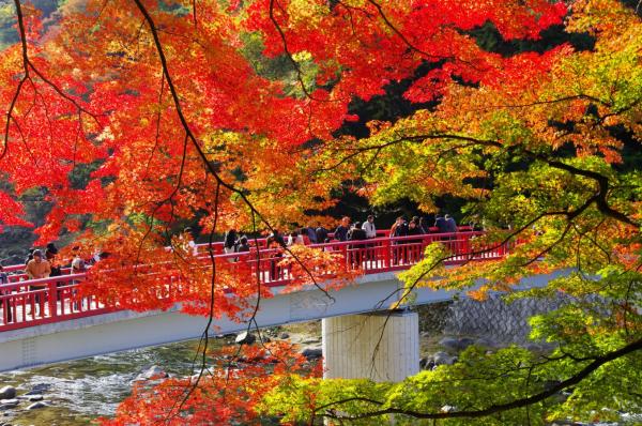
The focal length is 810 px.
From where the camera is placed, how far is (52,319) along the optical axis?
1241cm

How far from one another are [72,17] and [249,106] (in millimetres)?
3410

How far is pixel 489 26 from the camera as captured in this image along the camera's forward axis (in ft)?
91.9

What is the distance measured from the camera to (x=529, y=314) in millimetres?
25547

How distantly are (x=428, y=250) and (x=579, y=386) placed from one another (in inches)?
135

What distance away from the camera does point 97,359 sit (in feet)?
79.0

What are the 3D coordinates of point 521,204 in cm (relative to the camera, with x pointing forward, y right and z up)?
(845, 210, 8)

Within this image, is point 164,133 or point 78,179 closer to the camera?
point 164,133

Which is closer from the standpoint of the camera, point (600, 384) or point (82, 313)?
point (600, 384)

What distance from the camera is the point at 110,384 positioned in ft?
69.2

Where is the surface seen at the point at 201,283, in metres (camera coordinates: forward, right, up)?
(12.91, -1.91, -1.12)

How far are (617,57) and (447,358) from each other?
16178 millimetres

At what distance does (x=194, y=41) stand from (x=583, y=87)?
5250 millimetres

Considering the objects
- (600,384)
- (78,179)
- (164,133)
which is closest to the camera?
(600,384)

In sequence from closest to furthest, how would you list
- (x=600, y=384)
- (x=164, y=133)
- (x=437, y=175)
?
(x=600, y=384), (x=437, y=175), (x=164, y=133)

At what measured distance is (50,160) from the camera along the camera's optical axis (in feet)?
43.9

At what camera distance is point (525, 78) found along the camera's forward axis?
11.5 meters

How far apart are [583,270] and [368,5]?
17.6ft

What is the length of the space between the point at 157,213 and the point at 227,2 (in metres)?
21.1

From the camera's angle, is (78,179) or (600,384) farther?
(78,179)

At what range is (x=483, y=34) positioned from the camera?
92.8 ft

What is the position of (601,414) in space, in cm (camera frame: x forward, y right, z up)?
(825, 288, -206)

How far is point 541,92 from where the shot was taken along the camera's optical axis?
9883 millimetres
